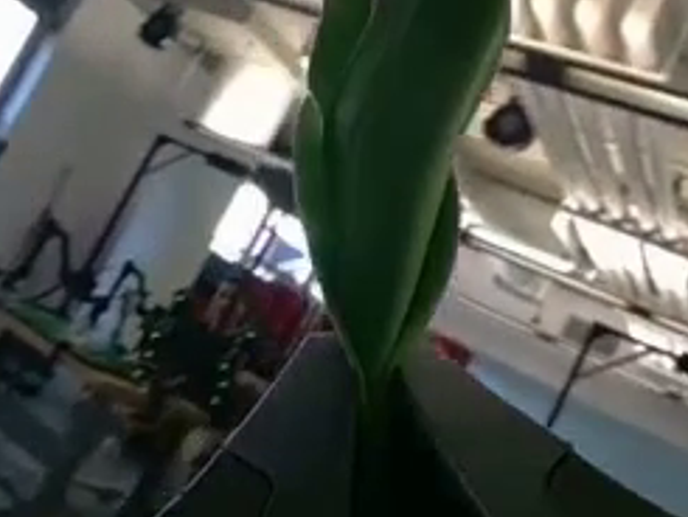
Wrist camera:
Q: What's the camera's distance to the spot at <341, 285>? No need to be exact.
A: 9 cm
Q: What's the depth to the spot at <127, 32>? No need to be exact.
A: 471 cm
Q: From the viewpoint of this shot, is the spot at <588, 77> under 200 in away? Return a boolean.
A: true
